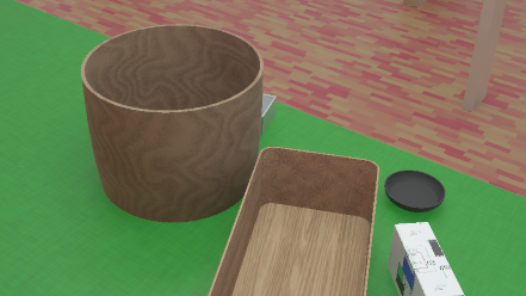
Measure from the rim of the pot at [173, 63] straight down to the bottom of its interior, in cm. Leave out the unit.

14

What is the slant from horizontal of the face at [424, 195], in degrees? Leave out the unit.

0

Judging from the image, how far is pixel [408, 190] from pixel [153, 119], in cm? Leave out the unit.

30

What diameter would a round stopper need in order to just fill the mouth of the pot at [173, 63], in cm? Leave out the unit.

18

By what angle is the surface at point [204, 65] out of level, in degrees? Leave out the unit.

89

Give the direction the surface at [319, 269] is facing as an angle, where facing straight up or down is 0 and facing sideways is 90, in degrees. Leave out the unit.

0

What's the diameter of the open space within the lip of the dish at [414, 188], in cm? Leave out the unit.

6

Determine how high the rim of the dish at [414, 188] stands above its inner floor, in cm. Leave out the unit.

1

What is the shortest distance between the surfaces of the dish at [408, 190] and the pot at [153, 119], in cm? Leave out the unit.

14

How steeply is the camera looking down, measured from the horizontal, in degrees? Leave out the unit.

36

